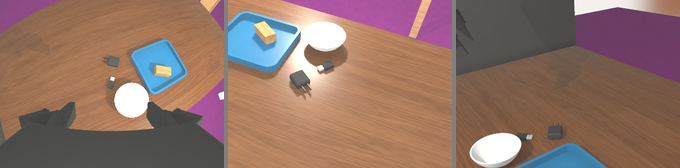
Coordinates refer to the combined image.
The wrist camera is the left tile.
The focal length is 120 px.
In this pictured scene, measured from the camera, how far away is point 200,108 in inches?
46.13

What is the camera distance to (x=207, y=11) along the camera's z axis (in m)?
0.48

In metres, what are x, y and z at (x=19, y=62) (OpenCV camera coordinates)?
(-0.388, -0.078, 0.381)

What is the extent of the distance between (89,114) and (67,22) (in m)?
0.38

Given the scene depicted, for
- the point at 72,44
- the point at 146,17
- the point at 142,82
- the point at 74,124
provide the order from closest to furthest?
1. the point at 74,124
2. the point at 142,82
3. the point at 72,44
4. the point at 146,17

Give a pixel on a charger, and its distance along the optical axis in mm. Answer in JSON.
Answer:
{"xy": [112, 61], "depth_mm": 370}

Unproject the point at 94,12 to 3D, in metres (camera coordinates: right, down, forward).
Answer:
(-0.075, -0.305, 0.435)

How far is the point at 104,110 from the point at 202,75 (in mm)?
404

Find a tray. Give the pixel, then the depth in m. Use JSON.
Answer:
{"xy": [161, 57], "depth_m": 0.391}

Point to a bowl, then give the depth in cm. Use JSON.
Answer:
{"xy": [131, 100], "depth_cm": 35.8}

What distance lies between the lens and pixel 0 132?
30.9 centimetres

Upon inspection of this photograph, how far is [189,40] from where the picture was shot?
0.42 metres

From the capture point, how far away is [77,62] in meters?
0.38

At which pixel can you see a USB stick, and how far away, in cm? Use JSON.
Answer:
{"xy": [111, 83], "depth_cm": 36.3}

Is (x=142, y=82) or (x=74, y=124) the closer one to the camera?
(x=74, y=124)

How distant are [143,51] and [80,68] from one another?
222mm

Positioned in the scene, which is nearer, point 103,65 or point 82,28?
point 103,65

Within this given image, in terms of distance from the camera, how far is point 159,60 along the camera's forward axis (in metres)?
0.39

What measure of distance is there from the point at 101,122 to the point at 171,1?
675mm

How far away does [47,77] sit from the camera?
1.218 feet

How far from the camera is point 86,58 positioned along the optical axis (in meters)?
0.39

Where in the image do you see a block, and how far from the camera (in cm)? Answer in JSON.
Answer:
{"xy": [162, 71], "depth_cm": 35.6}
